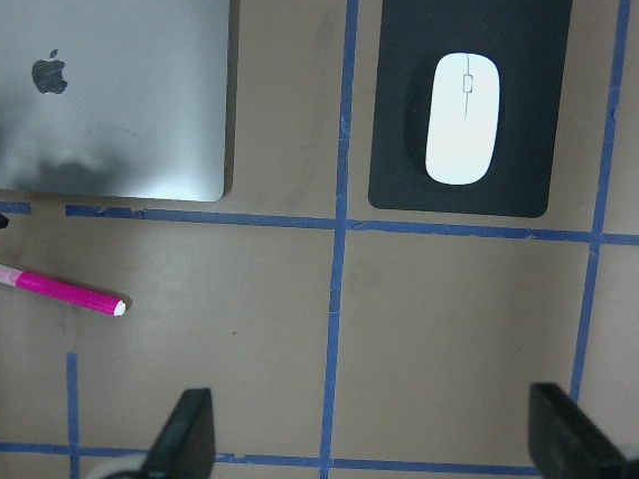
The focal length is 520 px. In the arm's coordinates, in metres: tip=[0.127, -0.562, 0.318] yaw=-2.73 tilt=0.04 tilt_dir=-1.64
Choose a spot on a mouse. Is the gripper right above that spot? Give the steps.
Mouse: pixel (467, 81)
Going straight down, the gripper lands at: (337, 246)
Offset right in the image ≈ 0.112 m
Offset up in the image ≈ 0.142 m
Image right, in the arm's axes = (cos(yaw), sin(yaw)) = (cos(-2.73), sin(-2.73)) = (-0.916, -0.400)
Image up, in the arm's axes = (-sin(yaw), cos(yaw)) = (0.400, -0.916)
Move = offset right · image right + offset up · image up = 0.112 · (-0.916, -0.400) + 0.142 · (0.400, -0.916) = (-0.046, -0.175) m
New position = tip + move = (0.127, -0.562) + (-0.046, -0.175) = (0.081, -0.737) m
Length of the move = √((-0.046)² + (-0.175)²) = 0.181 m
Lined up (within 0.02 m)? 0.181 ≥ 0.02, so no
